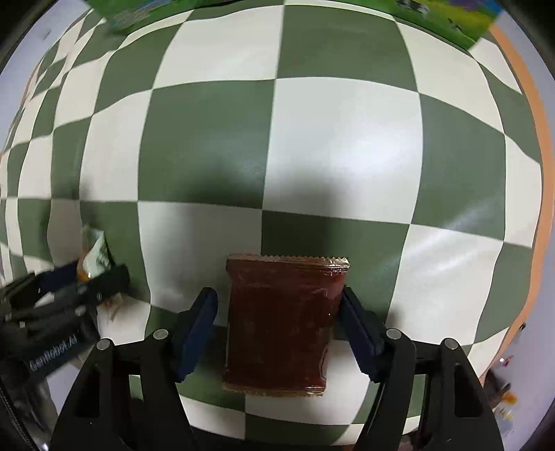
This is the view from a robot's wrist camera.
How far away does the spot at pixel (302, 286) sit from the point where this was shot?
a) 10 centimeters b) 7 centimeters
a) 10 centimeters
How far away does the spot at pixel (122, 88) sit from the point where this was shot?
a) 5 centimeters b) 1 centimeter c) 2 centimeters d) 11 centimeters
d) 11 centimeters
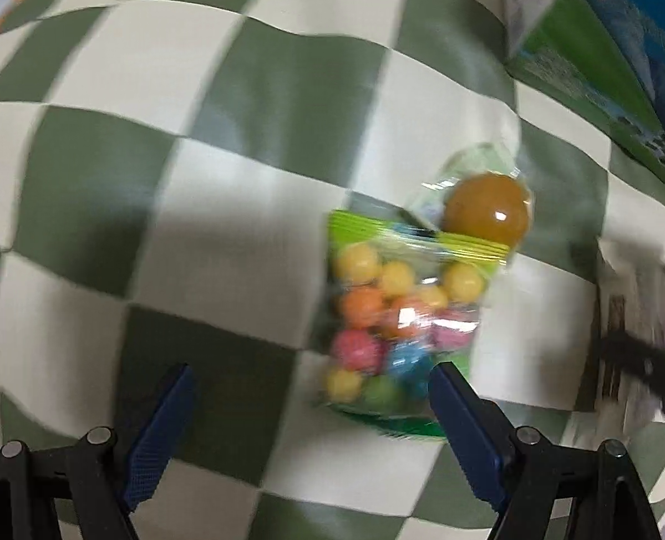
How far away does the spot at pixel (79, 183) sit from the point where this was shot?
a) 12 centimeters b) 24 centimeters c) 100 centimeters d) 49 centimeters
a) 12 centimeters
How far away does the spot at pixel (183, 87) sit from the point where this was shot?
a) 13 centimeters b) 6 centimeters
a) 13 centimeters
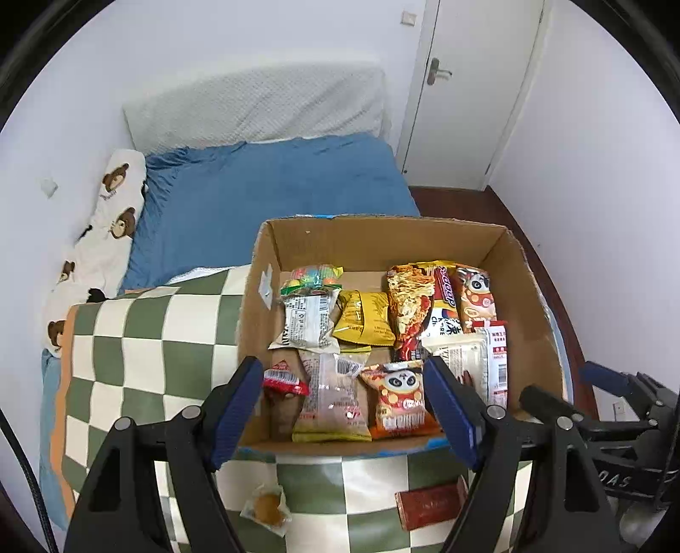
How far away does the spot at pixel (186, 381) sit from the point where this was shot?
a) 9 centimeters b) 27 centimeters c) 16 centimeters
b) 27 centimeters
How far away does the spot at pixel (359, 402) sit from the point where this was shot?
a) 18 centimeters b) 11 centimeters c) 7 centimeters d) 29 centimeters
d) 29 centimeters
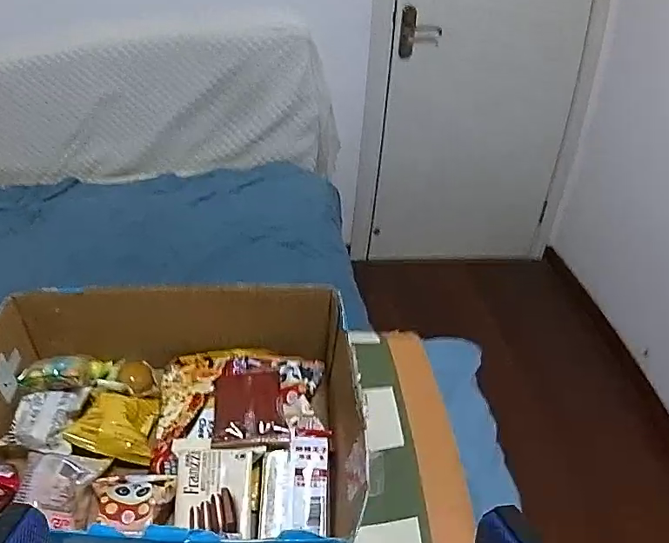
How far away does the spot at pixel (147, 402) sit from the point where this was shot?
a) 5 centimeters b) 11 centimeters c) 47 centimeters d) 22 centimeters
c) 47 centimeters
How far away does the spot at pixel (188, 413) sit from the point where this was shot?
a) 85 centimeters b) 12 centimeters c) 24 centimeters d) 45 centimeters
d) 45 centimeters
